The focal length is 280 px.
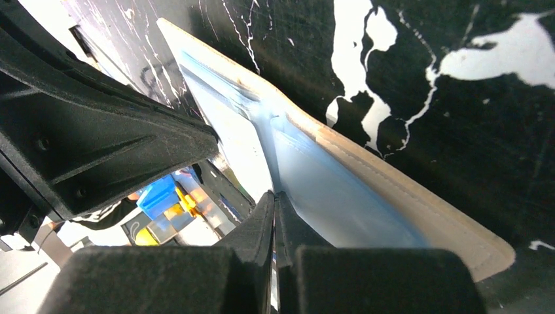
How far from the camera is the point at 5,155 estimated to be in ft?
0.37

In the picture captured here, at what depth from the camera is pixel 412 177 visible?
0.259ft

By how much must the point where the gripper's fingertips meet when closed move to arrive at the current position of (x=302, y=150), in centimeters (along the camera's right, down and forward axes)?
(1.1, -2.2, -4.5)

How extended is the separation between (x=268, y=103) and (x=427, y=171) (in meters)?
0.06

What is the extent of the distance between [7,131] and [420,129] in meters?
0.14

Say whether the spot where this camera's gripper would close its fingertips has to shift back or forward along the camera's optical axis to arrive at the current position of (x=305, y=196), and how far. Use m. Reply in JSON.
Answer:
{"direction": "back", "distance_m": 0.026}

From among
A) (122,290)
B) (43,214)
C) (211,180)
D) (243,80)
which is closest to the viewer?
(122,290)

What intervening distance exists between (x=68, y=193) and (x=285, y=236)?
4.44 inches

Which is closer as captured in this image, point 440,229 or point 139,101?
point 440,229

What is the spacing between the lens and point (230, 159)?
0.571ft

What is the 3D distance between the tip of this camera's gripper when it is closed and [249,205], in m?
0.13

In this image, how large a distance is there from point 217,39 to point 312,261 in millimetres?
111

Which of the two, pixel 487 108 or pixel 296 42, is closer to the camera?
pixel 487 108

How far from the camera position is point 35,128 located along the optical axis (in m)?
0.12

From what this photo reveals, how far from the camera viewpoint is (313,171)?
0.11m

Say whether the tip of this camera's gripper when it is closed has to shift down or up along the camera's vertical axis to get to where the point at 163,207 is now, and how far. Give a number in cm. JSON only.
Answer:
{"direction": "down", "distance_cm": 11.7}

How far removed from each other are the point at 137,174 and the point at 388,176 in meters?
0.13

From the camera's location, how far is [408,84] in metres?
0.06

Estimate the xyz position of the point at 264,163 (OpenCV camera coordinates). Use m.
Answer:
(-0.006, 0.002, 0.131)

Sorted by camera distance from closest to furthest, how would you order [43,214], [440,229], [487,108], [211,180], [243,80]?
[487,108], [440,229], [243,80], [43,214], [211,180]

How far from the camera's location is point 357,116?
0.08 meters

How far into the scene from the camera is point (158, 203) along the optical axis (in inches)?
31.27

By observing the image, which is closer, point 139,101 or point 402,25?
point 402,25

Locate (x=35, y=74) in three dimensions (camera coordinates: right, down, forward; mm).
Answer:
(-92, -33, 107)

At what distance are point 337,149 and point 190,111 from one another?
0.17 m

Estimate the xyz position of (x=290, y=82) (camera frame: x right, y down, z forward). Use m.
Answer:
(0.004, -0.027, 0.097)

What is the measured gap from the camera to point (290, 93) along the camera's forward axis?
0.10 metres
